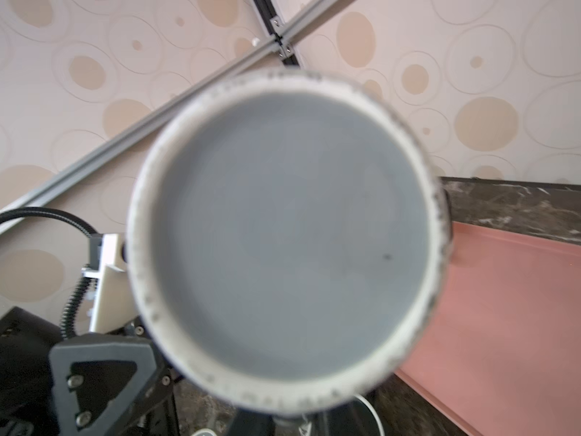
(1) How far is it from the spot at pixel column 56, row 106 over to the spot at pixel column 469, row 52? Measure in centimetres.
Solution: 77.0 cm.
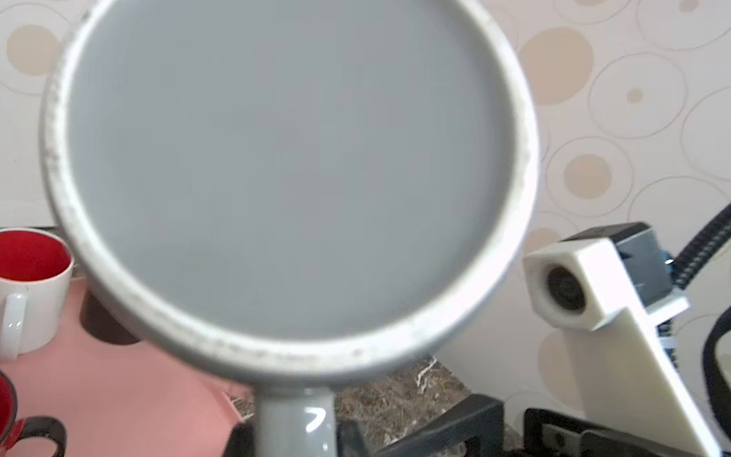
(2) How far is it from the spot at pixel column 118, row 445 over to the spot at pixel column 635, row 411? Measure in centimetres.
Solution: 36.6 cm.
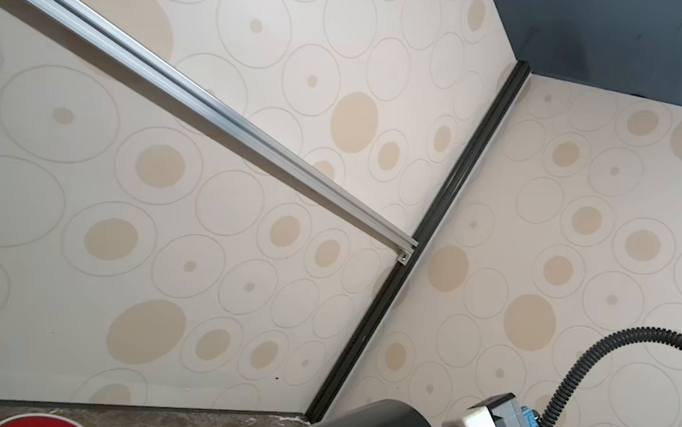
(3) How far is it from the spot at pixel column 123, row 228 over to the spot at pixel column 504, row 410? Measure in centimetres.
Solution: 56.0 cm.
